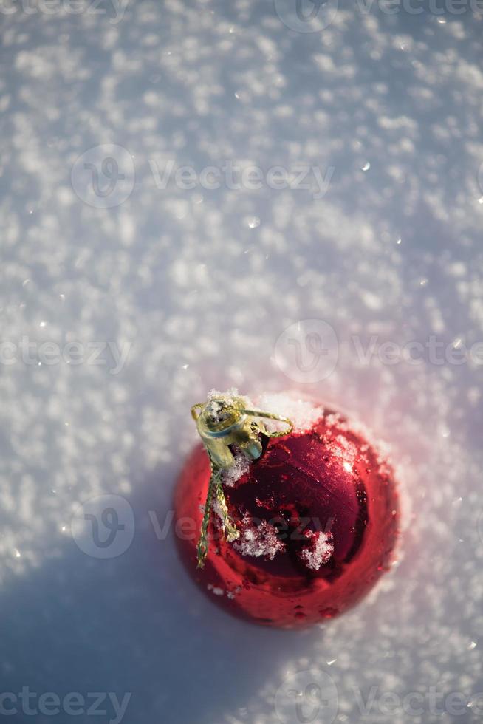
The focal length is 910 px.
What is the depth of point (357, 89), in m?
0.27
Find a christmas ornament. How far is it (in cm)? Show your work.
Location: (283, 510)
Edges: (210, 392), (343, 609)
Size in the image = √((343 - 210)² + (609 - 392)²) = 255 px
Real size ≈ 6.6 cm
Distance from the camera = focal length × real size / size in the image = 910 × 6.6 / 255 = 23.6 cm
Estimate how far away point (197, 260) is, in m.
0.27
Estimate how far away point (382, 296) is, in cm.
26.5
